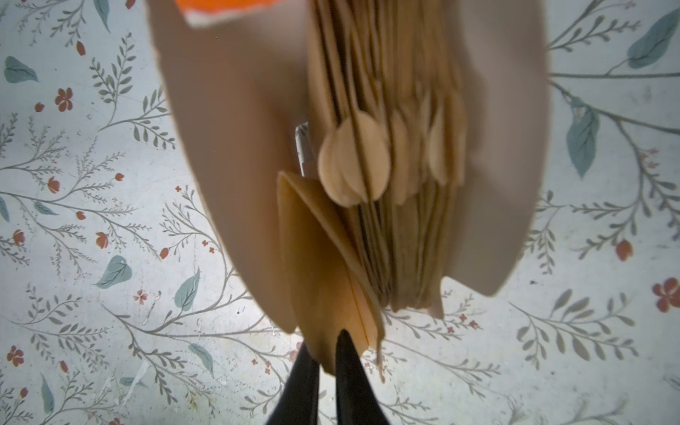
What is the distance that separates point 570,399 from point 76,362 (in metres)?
0.343

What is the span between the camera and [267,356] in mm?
164

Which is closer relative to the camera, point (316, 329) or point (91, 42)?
point (316, 329)

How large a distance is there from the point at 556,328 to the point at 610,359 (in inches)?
1.20

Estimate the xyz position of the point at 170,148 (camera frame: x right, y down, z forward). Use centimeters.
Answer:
(-10.9, -3.8, 16.6)

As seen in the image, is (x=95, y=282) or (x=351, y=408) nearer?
(x=351, y=408)

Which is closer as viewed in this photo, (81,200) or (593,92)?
(593,92)

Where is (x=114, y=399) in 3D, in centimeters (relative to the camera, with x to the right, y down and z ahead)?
(-16.6, 14.0, 18.5)

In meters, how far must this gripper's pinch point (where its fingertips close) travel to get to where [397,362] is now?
0.084

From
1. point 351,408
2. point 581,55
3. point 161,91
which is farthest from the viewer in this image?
point 161,91

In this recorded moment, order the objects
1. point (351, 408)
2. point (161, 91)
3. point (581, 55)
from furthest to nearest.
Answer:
point (161, 91)
point (581, 55)
point (351, 408)

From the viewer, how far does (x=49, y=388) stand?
194 millimetres

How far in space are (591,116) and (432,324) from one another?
0.456 ft

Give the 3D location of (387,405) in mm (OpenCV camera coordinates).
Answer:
(39, 120, 153)

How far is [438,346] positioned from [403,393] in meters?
0.037

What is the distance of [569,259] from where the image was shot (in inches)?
5.26

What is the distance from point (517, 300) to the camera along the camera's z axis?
139mm

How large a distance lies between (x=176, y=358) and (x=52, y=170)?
164mm

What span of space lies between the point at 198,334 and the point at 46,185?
0.528ft

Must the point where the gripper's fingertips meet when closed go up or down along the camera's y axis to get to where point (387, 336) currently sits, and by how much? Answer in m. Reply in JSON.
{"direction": "down", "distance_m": 0.026}

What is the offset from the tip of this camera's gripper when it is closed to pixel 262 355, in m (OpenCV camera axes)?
(-0.045, 0.045, 0.070)

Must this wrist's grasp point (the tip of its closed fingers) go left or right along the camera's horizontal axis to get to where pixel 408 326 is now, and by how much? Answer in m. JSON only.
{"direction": "right", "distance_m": 0.051}

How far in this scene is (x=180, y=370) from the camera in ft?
0.574

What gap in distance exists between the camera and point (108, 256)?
178 millimetres

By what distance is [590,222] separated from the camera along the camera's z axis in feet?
0.430

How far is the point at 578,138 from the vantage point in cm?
13.0

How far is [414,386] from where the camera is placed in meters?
0.150
